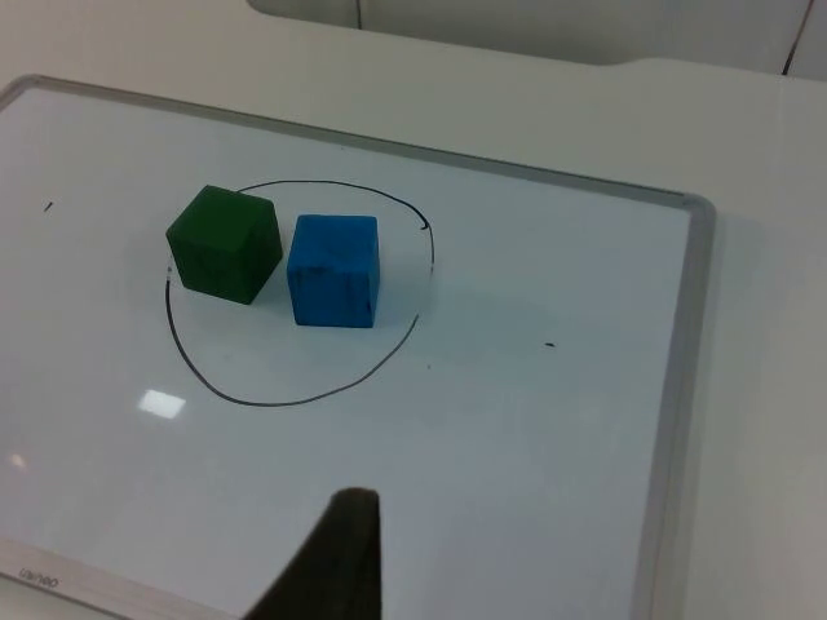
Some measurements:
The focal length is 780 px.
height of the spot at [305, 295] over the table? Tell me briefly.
Its height is 1.3 in.
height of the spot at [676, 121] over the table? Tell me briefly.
Its height is 0.0 in.
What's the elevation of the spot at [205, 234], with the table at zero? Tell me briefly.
Its height is 2.1 in.
